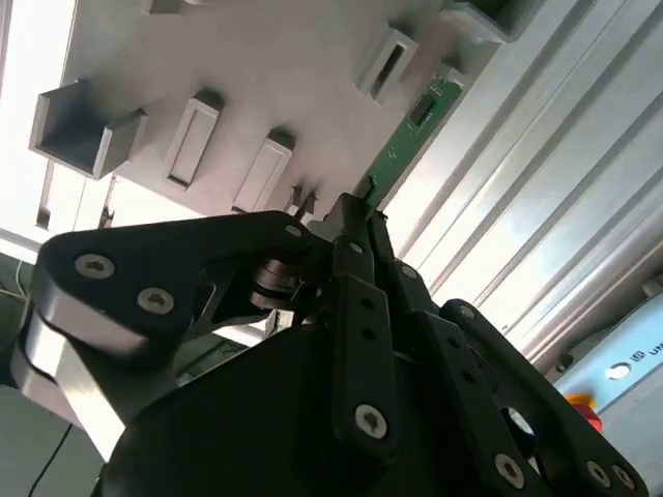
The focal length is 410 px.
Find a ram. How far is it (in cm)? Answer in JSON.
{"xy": [412, 134], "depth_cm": 15.8}
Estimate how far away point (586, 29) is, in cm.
22.7
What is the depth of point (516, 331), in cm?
34.3
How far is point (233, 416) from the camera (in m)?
0.06
